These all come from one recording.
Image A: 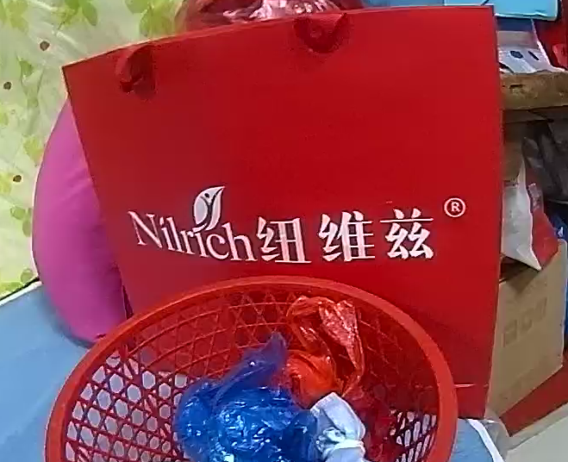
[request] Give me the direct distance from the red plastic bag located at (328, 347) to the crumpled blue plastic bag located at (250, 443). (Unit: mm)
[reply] The direct distance between the red plastic bag located at (328, 347) and the crumpled blue plastic bag located at (250, 443) works out to 125 millimetres.
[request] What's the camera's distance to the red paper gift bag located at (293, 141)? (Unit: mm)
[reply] The camera sees the red paper gift bag located at (293, 141) at a depth of 346 millimetres.
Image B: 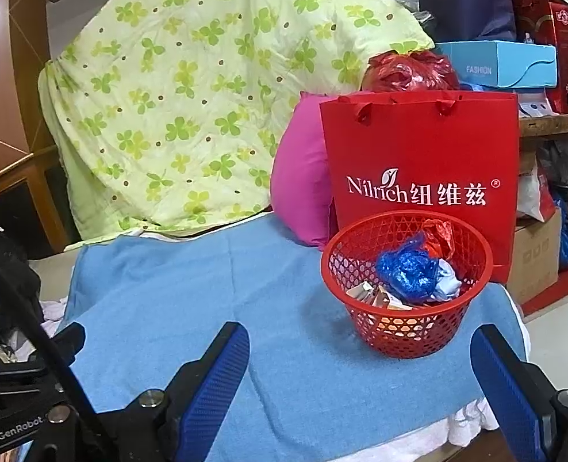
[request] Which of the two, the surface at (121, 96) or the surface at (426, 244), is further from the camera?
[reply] As for the surface at (121, 96) and the surface at (426, 244), the farther away is the surface at (121, 96).
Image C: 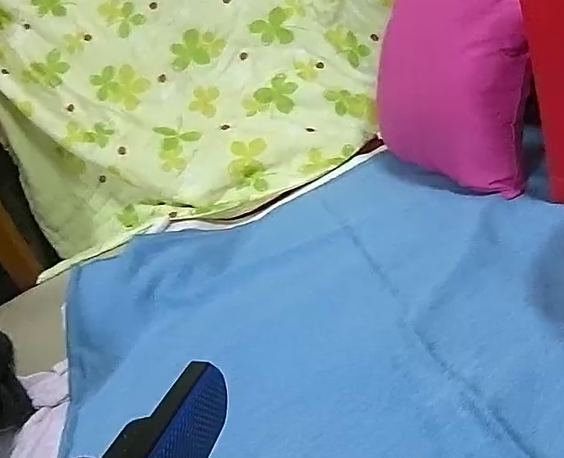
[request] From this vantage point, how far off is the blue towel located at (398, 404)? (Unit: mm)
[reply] The blue towel located at (398, 404) is at a depth of 448 millimetres.
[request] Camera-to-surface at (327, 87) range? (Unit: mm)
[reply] The surface at (327, 87) appears at a camera distance of 1107 millimetres.
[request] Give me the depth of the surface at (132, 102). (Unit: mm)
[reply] The camera sees the surface at (132, 102) at a depth of 1124 millimetres.
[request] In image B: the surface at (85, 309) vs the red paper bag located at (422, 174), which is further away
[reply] Looking at the surface at (85, 309) and the red paper bag located at (422, 174), the one further back is the surface at (85, 309).
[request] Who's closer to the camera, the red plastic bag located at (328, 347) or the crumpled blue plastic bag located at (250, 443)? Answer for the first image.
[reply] Of the red plastic bag located at (328, 347) and the crumpled blue plastic bag located at (250, 443), the lower depth value goes to the crumpled blue plastic bag.
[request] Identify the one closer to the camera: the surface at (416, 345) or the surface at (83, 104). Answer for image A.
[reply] Of the surface at (416, 345) and the surface at (83, 104), the camera is closer to the surface at (416, 345).
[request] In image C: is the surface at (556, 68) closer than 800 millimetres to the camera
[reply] Yes
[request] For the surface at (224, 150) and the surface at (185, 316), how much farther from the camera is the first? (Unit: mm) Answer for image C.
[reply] The range offset of the surface at (224, 150) beyond the surface at (185, 316) is 310 millimetres.
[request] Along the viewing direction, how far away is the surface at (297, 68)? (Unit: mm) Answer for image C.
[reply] From the lens, the surface at (297, 68) is about 1124 millimetres away.
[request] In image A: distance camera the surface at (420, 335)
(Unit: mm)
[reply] The z-distance from the camera to the surface at (420, 335) is 319 millimetres.
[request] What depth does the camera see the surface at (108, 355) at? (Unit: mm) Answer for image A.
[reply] From the lens, the surface at (108, 355) is about 342 millimetres away.
